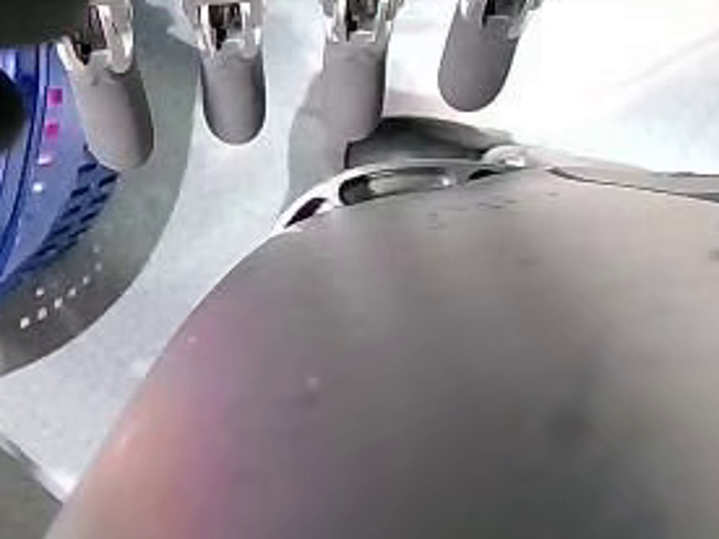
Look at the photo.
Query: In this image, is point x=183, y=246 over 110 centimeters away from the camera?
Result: Nope.
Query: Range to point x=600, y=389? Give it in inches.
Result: 4.1 inches.
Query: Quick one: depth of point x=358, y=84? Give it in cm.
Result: 17.3 centimeters.
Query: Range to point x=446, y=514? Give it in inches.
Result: 3.4 inches.
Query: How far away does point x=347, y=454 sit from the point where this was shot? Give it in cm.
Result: 9.6 centimeters.
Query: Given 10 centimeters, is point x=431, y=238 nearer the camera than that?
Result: Nope.
